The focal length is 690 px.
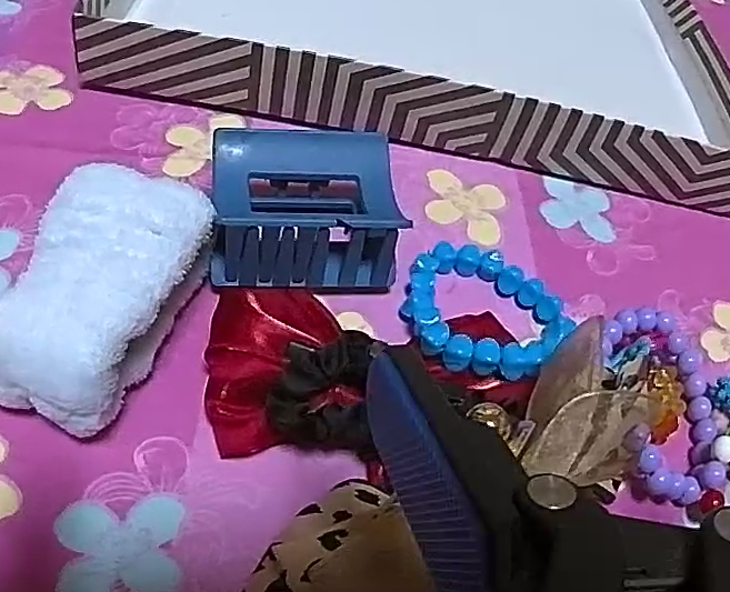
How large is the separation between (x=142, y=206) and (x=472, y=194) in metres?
0.143

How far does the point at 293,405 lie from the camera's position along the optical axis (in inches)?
7.35

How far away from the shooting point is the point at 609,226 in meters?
0.288

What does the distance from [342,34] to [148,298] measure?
8.23 inches

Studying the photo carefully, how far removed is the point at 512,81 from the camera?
0.335m

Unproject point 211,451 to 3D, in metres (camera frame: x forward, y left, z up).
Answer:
(0.196, 0.043, -0.047)

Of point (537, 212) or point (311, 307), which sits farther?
point (537, 212)

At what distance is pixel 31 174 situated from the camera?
0.240 meters

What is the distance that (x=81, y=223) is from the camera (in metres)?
0.185

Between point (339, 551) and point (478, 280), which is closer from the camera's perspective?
point (339, 551)

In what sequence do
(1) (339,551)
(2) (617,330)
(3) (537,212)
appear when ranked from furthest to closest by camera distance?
(3) (537,212) → (2) (617,330) → (1) (339,551)

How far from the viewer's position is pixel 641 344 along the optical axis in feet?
0.732

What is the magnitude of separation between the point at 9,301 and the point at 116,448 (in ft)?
0.175

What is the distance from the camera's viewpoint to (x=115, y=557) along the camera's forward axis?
17.0cm

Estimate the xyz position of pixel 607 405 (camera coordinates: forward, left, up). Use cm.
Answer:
(17.8, -6.7, -3.1)

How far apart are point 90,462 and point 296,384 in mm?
64

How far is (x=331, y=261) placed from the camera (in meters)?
0.227

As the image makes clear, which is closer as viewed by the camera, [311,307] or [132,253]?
[132,253]

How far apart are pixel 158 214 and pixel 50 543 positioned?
10.1 cm

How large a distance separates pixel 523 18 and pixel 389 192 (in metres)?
0.209

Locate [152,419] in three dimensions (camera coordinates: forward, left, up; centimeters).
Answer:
(19.7, 6.2, -3.8)

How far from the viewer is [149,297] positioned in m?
0.179

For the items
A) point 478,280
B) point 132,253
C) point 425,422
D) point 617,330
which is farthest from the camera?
point 478,280
